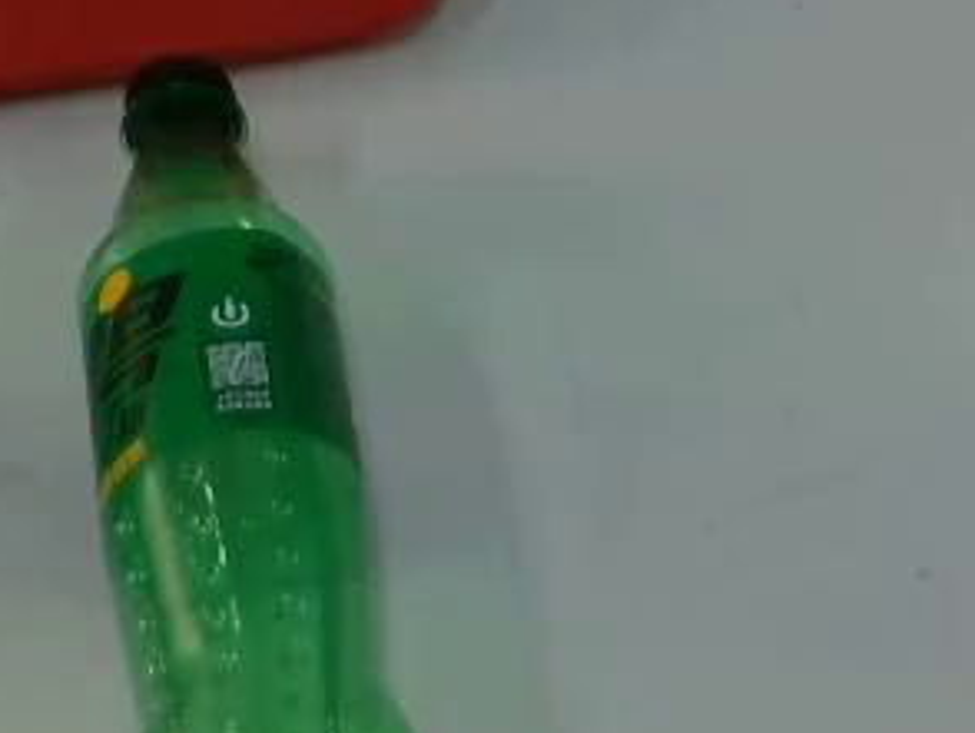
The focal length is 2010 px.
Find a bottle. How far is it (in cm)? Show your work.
Pixel: (207, 303)
Edges: (103, 530), (364, 511)
Apparent size = √((364 - 103)² + (530 - 511)²) = 262 px
Physical size ≈ 5.5 cm
Distance = focal length × physical size / apparent size = 2010 × 5.5 / 262 = 42.2 cm
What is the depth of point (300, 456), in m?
0.421
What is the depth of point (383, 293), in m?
0.525
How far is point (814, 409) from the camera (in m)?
0.494
